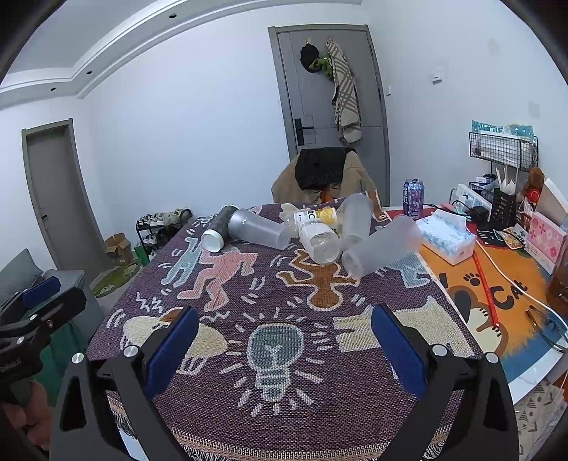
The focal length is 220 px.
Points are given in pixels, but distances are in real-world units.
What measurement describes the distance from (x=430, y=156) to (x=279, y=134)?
1.206 m

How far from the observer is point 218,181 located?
1.903 meters

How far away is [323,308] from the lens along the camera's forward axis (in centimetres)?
33.4

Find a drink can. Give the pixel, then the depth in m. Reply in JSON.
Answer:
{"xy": [413, 194], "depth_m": 0.531}

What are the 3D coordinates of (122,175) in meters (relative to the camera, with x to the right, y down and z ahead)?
(-1.784, -0.752, 1.840)

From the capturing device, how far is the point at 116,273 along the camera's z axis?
211.4 cm

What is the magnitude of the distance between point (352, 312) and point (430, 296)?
0.140 meters

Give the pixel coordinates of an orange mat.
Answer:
[497,294]

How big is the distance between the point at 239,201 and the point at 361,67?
1.691 meters

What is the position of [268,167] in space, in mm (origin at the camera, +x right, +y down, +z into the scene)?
(-136, -660, 1838)

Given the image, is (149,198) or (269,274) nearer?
(269,274)

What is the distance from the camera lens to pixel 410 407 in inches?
6.25

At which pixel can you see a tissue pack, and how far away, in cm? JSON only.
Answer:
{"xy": [446, 238], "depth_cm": 36.4}

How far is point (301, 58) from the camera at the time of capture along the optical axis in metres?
1.314

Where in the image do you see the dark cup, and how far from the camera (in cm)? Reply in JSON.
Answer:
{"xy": [217, 231], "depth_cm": 54.2}

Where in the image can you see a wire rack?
(502, 149)

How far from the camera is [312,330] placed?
297 mm

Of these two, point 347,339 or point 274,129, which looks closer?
point 347,339

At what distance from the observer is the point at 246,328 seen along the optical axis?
31.8 centimetres

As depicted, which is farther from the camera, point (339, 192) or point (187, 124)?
point (187, 124)

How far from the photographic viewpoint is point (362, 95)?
1464mm

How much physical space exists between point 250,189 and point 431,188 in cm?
149.2
